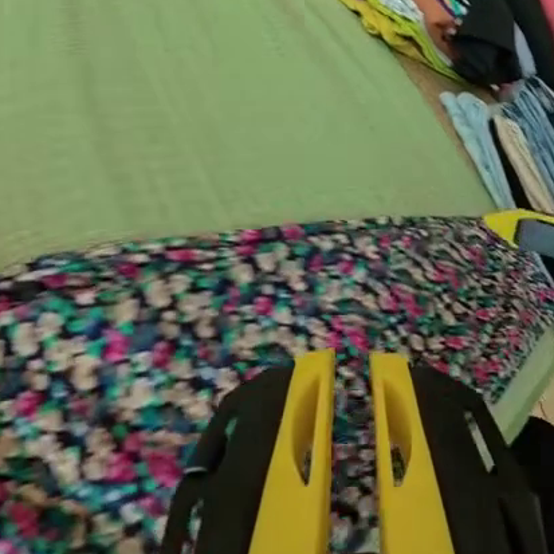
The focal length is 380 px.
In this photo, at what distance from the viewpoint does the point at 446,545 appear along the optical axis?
53 millimetres

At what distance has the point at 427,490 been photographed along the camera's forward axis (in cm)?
6.5

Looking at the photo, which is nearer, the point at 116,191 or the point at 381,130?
the point at 116,191

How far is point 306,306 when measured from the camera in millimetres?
310

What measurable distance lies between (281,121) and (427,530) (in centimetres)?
45.1

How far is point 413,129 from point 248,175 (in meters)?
0.354

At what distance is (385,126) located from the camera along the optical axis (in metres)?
0.548

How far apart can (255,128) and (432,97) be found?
0.477 meters

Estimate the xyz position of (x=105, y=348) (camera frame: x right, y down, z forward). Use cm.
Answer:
(-11.4, 4.1, 23.5)

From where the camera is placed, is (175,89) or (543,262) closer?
(175,89)

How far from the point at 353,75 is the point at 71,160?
0.454 metres

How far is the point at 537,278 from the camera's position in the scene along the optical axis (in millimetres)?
546

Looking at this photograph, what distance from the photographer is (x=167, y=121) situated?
0.369 m

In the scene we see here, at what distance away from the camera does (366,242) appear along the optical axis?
37.9cm

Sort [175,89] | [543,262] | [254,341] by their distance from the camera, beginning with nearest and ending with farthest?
[254,341] → [175,89] → [543,262]

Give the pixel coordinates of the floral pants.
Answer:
(39, 439)

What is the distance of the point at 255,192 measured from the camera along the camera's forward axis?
0.376 metres

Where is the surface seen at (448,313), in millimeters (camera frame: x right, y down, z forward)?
(190, 35, 389)
